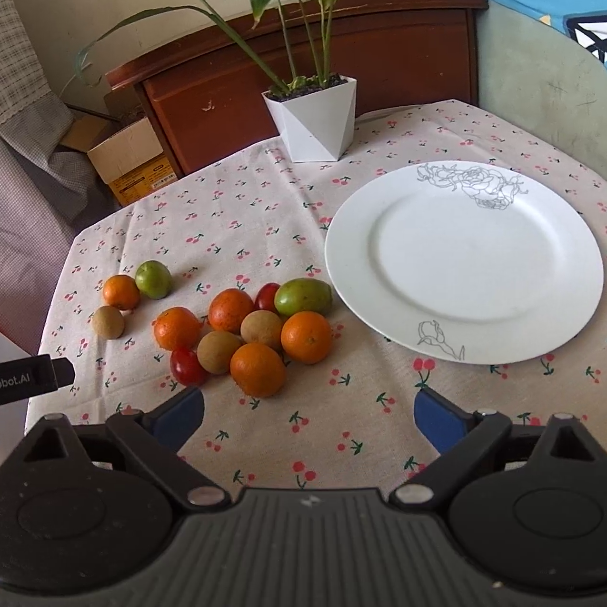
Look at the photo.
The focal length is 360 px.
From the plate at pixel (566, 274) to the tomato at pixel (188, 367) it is 25.3 centimetres.
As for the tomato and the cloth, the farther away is the tomato.
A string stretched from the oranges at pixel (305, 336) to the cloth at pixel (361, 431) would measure 5.9 centimetres.
